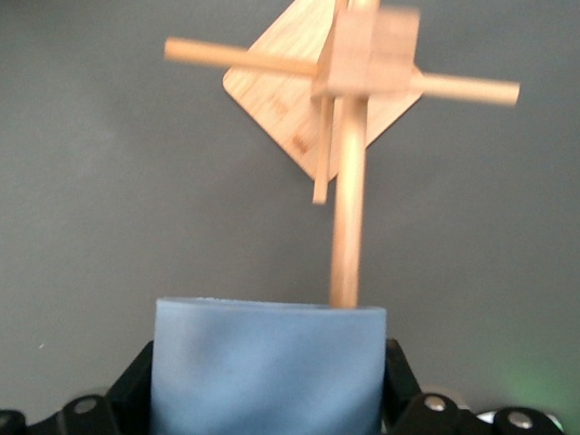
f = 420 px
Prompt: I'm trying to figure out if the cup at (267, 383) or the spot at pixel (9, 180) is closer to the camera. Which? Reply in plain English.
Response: The cup at (267, 383) is nearer.

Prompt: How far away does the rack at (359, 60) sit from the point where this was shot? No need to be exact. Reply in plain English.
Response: It's about 13 cm away.

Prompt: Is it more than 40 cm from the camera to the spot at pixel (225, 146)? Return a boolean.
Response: True

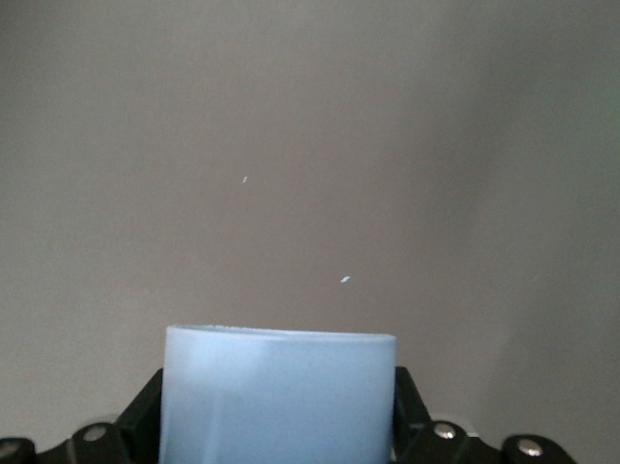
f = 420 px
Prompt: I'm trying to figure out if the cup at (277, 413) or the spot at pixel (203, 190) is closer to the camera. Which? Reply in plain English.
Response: The cup at (277, 413) is nearer.

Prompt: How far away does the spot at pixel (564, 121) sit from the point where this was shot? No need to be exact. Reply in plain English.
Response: It's about 47 cm away.

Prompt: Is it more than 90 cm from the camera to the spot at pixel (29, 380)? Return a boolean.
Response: False

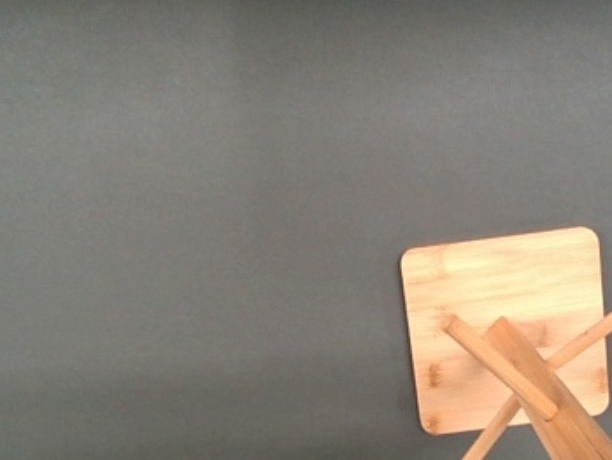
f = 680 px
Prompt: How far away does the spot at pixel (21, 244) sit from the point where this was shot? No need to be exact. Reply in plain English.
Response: It's about 60 cm away.

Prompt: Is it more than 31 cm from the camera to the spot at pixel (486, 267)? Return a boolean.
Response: True

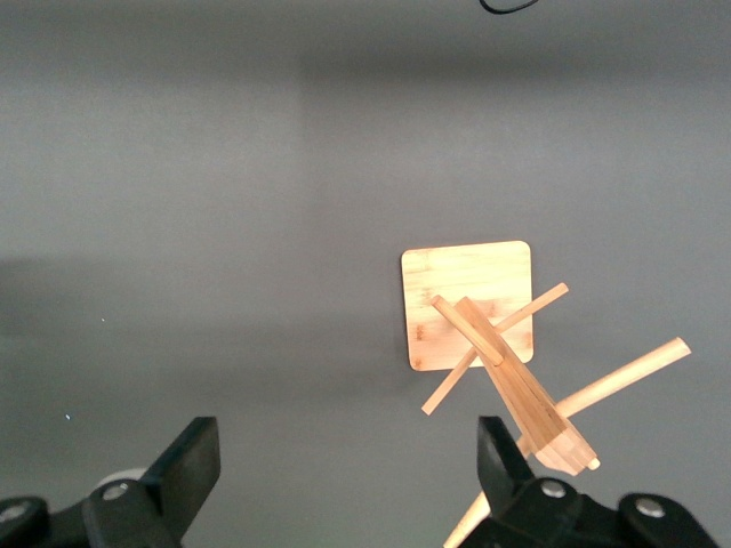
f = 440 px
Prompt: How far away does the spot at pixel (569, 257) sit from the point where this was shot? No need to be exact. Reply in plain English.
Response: It's about 56 cm away.

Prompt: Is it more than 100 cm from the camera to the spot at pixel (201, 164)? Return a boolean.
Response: False

